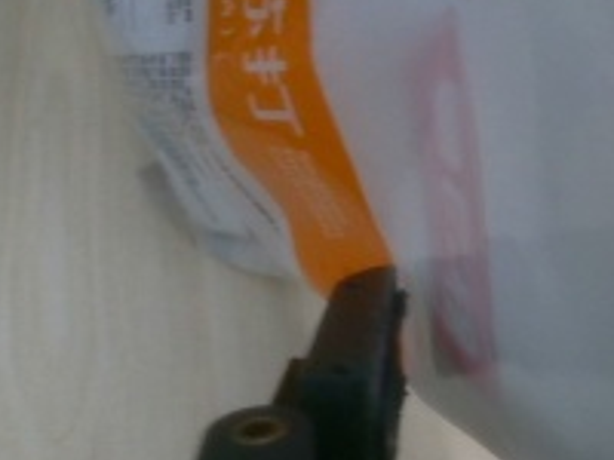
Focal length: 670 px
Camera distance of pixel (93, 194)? 23.9 cm
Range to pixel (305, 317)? 21.1 cm
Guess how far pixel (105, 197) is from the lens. 23.8 cm
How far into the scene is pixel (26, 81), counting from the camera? 26.0 cm
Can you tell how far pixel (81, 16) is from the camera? 26.6 cm
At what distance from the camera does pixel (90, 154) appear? 24.5 cm
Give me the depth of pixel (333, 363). 7.6 cm
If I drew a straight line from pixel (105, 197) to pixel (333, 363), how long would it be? 17.7 cm
